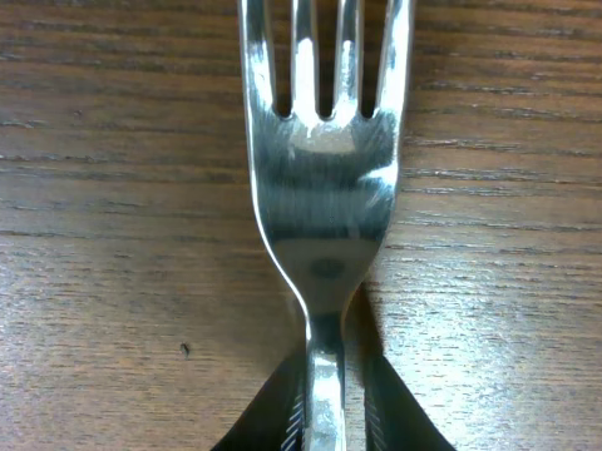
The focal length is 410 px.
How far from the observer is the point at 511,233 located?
3.07 inches

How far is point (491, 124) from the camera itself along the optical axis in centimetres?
6.9

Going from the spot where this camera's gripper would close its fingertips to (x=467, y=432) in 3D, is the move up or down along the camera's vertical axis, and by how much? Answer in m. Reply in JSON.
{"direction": "down", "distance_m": 0.020}

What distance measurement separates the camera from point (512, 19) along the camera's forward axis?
0.203 feet

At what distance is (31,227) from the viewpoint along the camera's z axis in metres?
0.084

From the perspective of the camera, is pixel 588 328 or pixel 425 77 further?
pixel 588 328

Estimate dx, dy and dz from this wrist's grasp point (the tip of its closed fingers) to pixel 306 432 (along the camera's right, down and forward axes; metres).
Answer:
(-0.006, 0.014, 0.000)

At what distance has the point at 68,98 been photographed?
0.072 meters

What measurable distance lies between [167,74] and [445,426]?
104 mm

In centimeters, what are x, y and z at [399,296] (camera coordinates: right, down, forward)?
(2.1, 1.5, 8.6)

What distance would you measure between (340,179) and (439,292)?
0.035 meters

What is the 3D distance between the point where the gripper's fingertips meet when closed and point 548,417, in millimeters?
59

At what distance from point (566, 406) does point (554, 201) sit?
59mm

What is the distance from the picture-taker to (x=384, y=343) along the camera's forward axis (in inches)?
3.61

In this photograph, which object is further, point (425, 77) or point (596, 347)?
point (596, 347)

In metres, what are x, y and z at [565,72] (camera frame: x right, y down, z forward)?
(0.044, -0.026, 0.065)

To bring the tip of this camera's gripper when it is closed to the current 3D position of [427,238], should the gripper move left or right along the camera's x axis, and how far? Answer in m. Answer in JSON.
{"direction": "right", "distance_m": 0.018}

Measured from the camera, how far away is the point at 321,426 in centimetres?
9.3

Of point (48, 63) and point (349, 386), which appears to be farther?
point (349, 386)

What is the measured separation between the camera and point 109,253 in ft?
0.279

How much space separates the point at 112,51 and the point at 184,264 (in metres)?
0.041

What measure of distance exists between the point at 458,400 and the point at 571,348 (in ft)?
0.096

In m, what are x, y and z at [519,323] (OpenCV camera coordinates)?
(0.049, 0.022, 0.088)

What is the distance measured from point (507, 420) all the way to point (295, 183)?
0.085m

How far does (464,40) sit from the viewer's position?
0.064 metres
